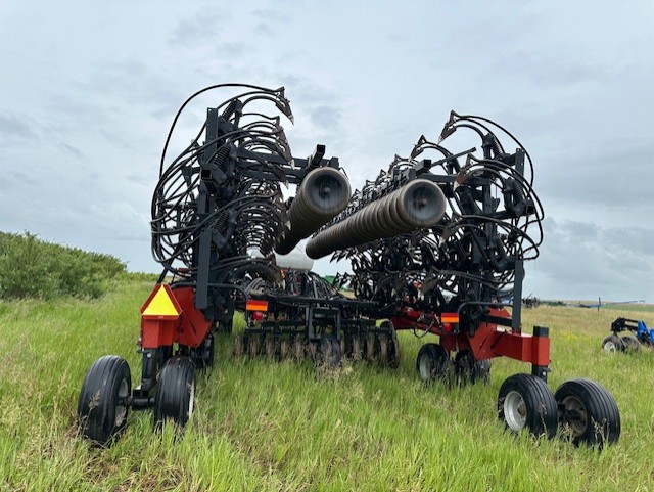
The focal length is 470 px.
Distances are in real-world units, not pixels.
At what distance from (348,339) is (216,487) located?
505cm

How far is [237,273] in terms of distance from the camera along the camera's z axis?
547 cm

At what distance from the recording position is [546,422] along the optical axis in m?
3.94

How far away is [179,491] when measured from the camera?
255 centimetres

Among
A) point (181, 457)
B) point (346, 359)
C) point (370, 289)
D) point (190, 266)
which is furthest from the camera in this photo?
point (370, 289)

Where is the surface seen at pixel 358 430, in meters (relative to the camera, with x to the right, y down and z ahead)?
(0.24, 1.43, 3.65)

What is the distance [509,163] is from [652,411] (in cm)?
325

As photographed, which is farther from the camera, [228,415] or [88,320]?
[88,320]

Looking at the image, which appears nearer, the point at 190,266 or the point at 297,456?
the point at 297,456

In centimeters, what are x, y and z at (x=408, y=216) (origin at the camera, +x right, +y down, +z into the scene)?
(71, -26, 410)

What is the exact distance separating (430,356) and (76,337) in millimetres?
4930

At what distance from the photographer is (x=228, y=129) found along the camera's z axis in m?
4.72

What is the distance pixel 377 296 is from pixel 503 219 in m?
3.25

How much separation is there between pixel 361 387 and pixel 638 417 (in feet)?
10.3

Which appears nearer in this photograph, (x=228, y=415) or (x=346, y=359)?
(x=228, y=415)

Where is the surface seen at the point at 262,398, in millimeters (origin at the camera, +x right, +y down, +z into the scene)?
(-579, 1360, 4184)

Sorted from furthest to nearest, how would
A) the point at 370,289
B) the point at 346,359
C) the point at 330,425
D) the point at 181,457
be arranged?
the point at 370,289
the point at 346,359
the point at 330,425
the point at 181,457

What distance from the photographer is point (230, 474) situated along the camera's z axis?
2.73 meters

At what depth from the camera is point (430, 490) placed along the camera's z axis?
111 inches

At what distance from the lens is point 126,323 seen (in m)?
8.88

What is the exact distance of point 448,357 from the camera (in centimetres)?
616

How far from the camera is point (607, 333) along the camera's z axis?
642 inches

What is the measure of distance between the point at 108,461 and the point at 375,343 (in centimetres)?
504
